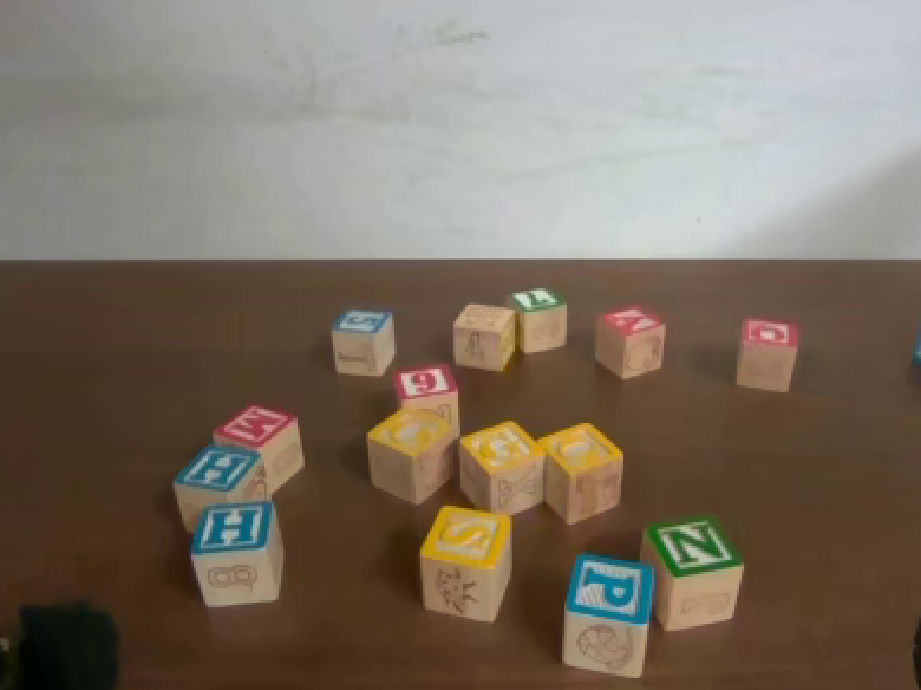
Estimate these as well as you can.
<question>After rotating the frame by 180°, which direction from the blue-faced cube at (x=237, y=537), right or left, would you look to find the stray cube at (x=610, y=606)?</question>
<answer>left</answer>
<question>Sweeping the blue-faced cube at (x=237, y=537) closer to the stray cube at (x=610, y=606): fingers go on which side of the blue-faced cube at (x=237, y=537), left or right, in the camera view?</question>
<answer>left</answer>
